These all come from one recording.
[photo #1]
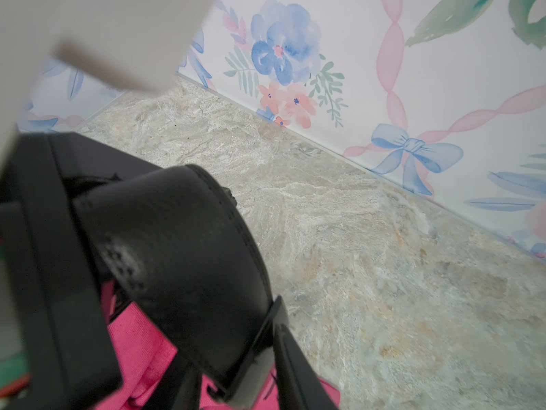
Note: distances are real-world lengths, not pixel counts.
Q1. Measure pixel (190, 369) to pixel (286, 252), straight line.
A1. About 0.356m

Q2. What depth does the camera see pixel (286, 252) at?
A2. About 0.414m

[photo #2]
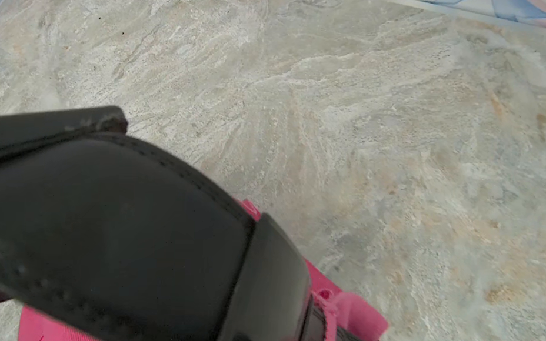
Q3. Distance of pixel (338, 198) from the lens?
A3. About 0.433m

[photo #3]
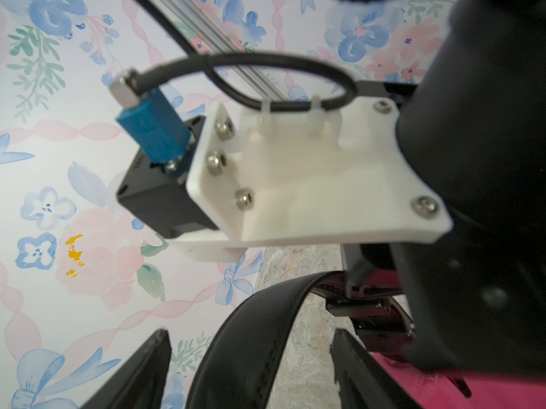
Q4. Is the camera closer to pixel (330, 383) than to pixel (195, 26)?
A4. Yes

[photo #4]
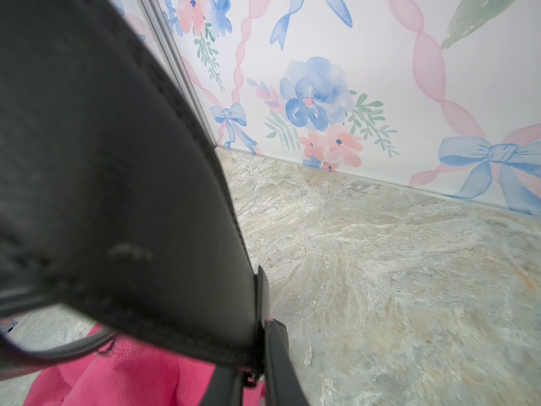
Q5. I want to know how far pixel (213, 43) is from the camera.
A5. About 0.516m

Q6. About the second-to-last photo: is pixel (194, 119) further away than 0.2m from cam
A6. No

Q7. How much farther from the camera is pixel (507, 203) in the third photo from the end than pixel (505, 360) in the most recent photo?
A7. 0.172m

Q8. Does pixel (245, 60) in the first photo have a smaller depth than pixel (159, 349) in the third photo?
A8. No

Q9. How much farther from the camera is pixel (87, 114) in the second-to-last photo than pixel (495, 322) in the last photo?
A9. 0.160m

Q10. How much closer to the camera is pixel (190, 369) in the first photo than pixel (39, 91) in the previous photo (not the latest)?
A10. 0.328m

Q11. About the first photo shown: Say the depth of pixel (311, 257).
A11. About 0.418m

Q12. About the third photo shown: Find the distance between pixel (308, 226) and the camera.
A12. About 0.072m

